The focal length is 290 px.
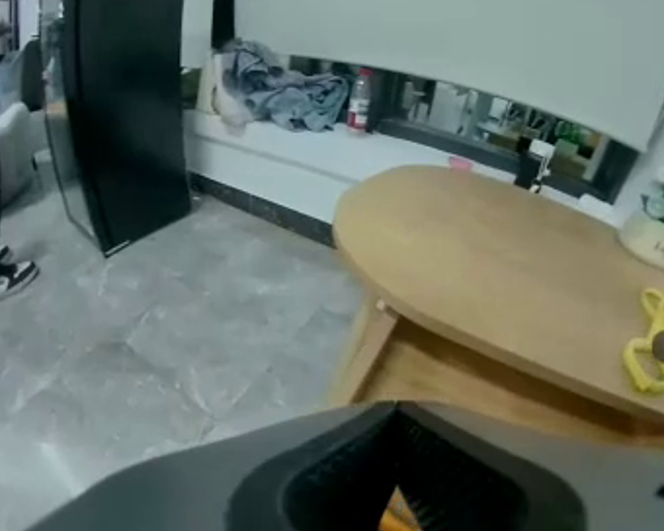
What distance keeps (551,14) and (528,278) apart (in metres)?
0.796

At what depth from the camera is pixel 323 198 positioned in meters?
1.013

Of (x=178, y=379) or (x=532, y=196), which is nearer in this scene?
(x=532, y=196)

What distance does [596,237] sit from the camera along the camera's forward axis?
1.302 feet

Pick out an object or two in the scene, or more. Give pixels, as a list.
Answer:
- orange-handled screwdriver (401, 530)
- black cabinet (125, 75)

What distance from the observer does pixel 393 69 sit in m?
0.851

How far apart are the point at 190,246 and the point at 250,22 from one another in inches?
40.55

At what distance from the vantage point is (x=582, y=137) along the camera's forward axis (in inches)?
35.20

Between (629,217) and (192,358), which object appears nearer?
(629,217)

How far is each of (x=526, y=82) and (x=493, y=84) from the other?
98 millimetres

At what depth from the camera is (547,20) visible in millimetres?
503

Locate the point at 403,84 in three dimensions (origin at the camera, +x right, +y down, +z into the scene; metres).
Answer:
(0.272, -0.752, 1.070)

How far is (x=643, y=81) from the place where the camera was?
41.7 cm

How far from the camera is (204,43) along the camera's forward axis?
3.895 ft

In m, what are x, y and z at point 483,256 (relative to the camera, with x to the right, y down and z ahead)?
(0.174, -0.009, 0.311)

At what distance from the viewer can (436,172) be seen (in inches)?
21.38

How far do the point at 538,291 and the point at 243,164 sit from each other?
1129mm

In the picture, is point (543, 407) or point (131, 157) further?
point (131, 157)
